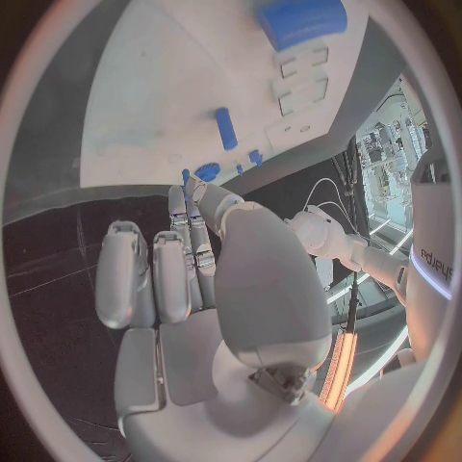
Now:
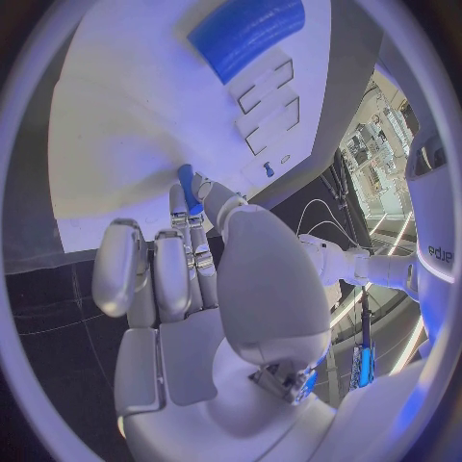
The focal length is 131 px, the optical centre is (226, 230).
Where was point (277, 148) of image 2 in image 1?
[300, 117]
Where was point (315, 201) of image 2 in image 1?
[326, 180]
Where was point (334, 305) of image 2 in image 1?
[325, 288]
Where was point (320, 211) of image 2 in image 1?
[330, 191]
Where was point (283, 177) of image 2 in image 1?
[299, 147]
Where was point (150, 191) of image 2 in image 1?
[183, 127]
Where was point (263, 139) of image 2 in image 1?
[292, 103]
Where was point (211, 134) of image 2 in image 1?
[249, 87]
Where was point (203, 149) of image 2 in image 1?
[239, 99]
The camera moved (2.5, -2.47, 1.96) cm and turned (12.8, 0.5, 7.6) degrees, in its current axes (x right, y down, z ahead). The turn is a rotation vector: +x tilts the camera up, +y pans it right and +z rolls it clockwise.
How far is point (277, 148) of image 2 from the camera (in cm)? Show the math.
Match in image 1: (300, 117)
Lens distortion: too large to triangulate
Depth by eye: about 18.7 cm
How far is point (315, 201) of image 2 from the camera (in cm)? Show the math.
Match in image 1: (326, 180)
Lens distortion: too large to triangulate
Depth by eye: about 63.6 cm
